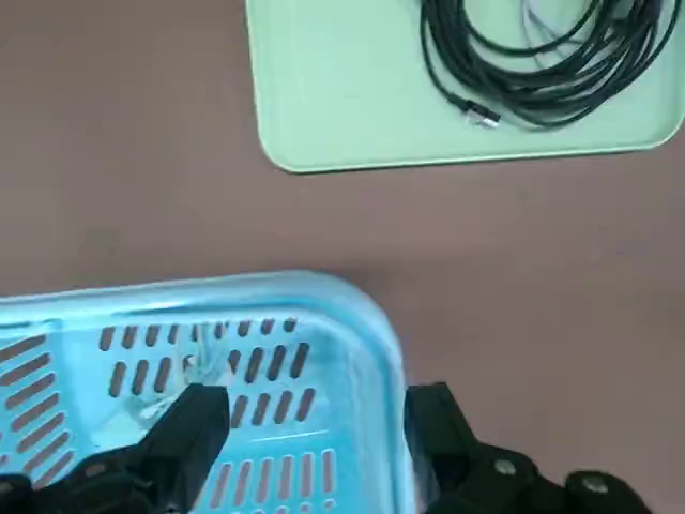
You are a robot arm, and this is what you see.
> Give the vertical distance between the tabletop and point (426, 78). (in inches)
0.0
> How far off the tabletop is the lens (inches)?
14.9
